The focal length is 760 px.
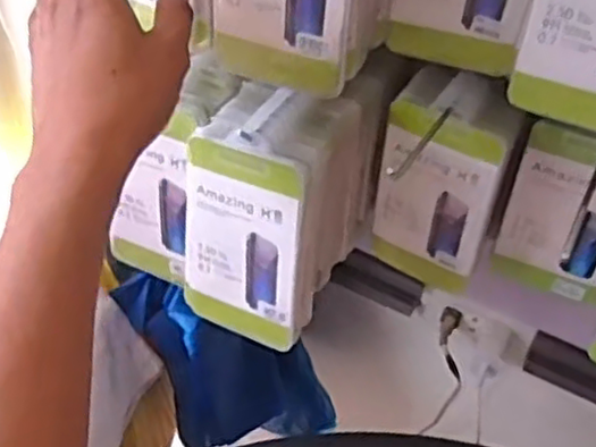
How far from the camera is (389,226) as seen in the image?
2.066 feet

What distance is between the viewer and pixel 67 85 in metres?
0.38

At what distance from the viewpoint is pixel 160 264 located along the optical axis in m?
0.65

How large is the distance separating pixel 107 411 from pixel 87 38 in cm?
45.2

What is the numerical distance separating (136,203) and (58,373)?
303 mm

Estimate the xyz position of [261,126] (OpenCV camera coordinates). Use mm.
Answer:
(-25, -67, 513)

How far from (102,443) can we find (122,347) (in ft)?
0.30

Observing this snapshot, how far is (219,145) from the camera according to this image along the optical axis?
1.663 ft

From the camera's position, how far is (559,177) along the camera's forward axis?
0.57 meters

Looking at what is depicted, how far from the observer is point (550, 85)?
0.48 metres

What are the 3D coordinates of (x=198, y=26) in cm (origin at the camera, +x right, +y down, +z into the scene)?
(-6.6, -13.1, 49.3)

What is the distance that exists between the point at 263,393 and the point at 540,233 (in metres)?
0.39

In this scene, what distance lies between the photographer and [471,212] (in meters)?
0.58

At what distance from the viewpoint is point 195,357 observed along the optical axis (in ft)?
2.42

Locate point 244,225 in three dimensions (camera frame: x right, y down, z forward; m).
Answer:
(-0.038, 0.000, 0.536)

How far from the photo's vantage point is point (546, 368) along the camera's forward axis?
79.7 centimetres
